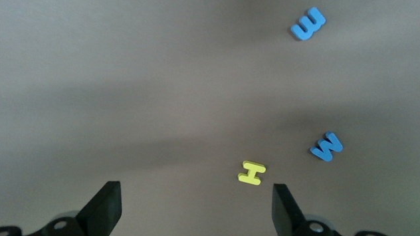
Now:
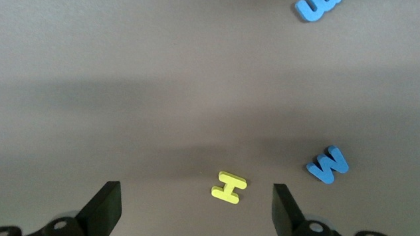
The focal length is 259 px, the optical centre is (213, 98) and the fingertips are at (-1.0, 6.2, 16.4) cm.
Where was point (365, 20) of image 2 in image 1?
[345, 35]
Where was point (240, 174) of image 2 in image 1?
[259, 161]
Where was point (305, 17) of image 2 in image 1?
[299, 37]
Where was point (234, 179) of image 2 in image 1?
[256, 165]
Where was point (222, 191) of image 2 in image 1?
[247, 176]
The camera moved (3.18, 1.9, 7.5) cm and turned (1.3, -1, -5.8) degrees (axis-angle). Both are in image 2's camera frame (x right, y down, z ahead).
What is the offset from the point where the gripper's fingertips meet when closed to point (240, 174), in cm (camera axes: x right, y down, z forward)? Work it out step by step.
Same point in image 1: (259, 161)
Lens distortion: small
Corrected for the turn = (259, 161) rotated by (-1.3, 1, 5.8) degrees = (257, 172)
Parallax in x = 257 - 240 = 17 px
Pixels from centre = 257 - 213 = 44 px
Depth = (focal length * move right - pixels from centre * move ahead) / parallax = (259 * 3.18 - 44 * 7.5) / 17 = (823.62 - 330) / 17 = 493.62 / 17 = 29.0 cm
Right of the camera = (x - centre x) * depth / focal length = (240 - 213) * 29.0 / 259 = 3.0 cm
Down from the camera = (y - centre y) * depth / focal length = (174 - 98) * 29.0 / 259 = 8.5 cm
From the fingertips = (right, down, depth) - fingertips = (3.0, 8.5, 29.0) - (-1.0, 6.2, 16.4) = (4.0, 2.3, 12.6) cm
Would the fingertips close on that exact spot? no
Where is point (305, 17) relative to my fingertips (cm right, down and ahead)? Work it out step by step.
Same point in image 1: (299, 37)
Lens distortion: small
Corrected for the turn = (299, 37) rotated by (-1.3, 1, 5.8) degrees = (309, 52)
Parallax in y = 52 - 17 = 35 px
Pixels from centre = 52 - 98 = -46 px
Depth = (focal length * move down - pixels from centre * move ahead) / parallax = (259 * 1.9 - (-46) * 7.5) / 35 = (492.1 - (-345)) / 35 = 837.1 / 35 = 23.9 cm
Right of the camera = (x - centre x) * depth / focal length = (305 - 213) * 23.9 / 259 = 8.5 cm
Down from the camera = (y - centre y) * depth / focal length = (17 - 98) * 23.9 / 259 = -7.5 cm
From the fingertips = (right, down, depth) - fingertips = (8.5, -7.5, 23.9) - (-1.0, 6.2, 16.4) = (9.5, -13.7, 7.5) cm
Would the fingertips close on that exact spot? no
